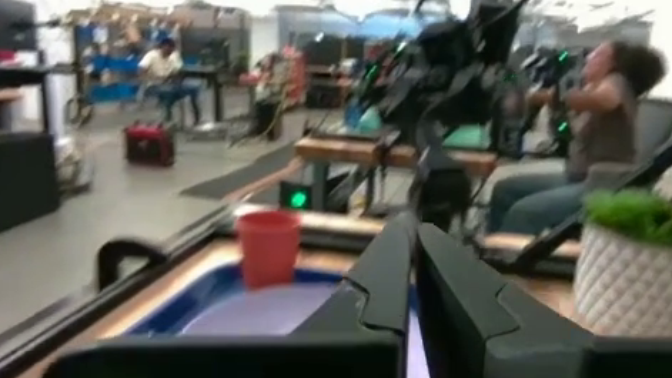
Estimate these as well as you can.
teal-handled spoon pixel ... Teal-handled spoon not visible
